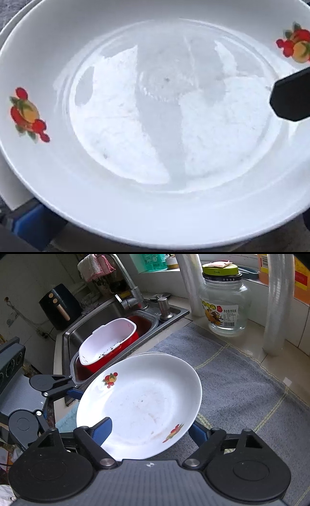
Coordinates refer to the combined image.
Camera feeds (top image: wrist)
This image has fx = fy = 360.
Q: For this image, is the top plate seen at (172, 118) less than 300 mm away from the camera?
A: yes
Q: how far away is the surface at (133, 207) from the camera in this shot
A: 143 mm
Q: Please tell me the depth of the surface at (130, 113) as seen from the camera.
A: 182 mm
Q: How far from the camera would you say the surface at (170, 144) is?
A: 175 mm
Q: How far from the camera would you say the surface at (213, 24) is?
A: 210 mm
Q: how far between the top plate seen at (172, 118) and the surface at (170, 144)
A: 15 mm
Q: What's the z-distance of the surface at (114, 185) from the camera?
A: 157 mm
